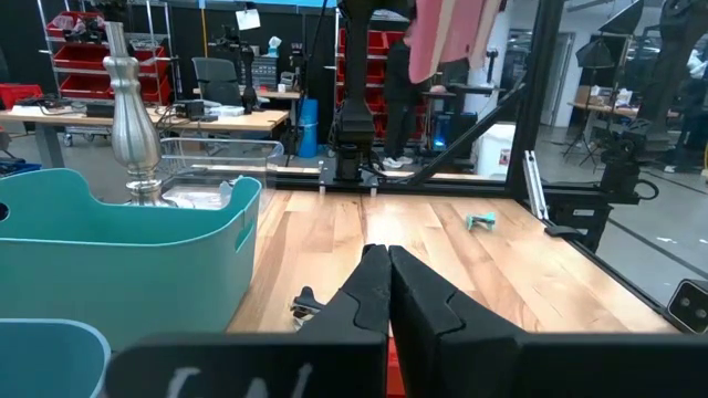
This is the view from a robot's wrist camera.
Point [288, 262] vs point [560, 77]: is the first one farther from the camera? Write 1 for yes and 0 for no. 0
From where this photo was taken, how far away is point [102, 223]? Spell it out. Forty-four centimetres.
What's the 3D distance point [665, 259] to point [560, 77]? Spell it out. Three hundred thirty-seven centimetres.
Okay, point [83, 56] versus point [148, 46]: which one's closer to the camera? Point [83, 56].
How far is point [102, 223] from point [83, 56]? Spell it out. Four hundred forty-one centimetres.
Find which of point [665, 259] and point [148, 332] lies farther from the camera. Point [665, 259].
